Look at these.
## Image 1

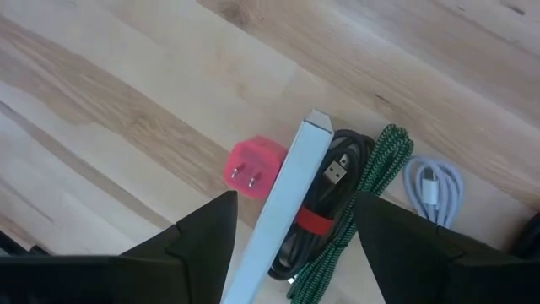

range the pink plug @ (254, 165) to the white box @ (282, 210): 56 millimetres
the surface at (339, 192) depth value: 193 millimetres
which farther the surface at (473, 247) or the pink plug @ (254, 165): The pink plug @ (254, 165)
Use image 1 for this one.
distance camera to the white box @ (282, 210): 131 millimetres
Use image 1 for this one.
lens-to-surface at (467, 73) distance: 179 millimetres
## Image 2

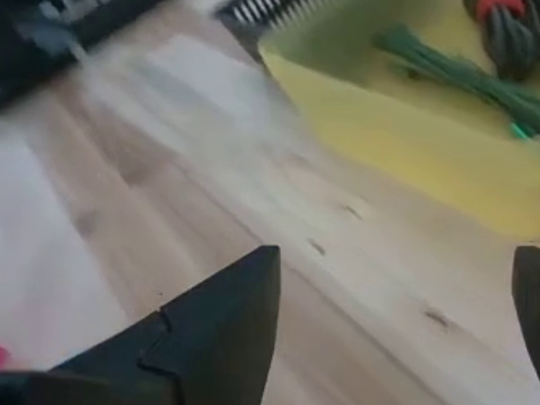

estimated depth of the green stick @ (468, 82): 281 millimetres
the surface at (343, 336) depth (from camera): 233 millimetres
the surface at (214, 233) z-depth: 316 millimetres
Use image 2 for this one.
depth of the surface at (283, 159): 336 millimetres
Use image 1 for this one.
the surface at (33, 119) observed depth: 270 millimetres
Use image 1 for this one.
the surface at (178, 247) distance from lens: 63 millimetres
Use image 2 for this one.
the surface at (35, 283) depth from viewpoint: 357 millimetres
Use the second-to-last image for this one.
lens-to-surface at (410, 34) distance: 182 millimetres
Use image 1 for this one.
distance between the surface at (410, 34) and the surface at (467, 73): 45 millimetres
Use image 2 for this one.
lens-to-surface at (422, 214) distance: 258 millimetres
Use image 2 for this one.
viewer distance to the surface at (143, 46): 563 millimetres
